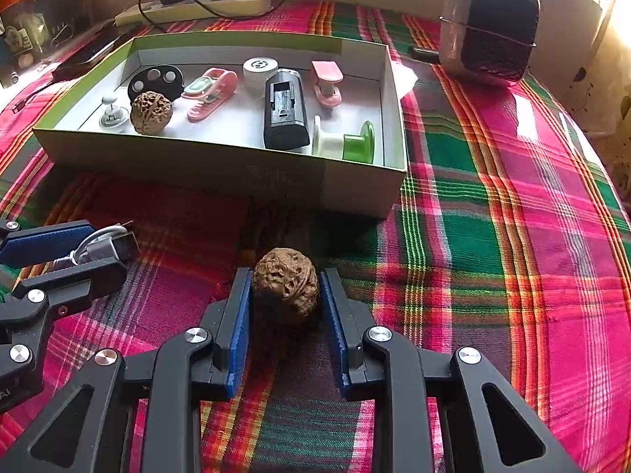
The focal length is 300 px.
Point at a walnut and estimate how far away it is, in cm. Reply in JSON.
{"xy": [284, 276], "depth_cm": 10.5}
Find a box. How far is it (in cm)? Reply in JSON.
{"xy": [219, 154], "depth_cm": 13.7}
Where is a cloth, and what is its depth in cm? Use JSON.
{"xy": [506, 248], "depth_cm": 13.5}
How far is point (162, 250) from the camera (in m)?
0.139
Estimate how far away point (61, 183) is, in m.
0.168
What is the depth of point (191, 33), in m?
0.230
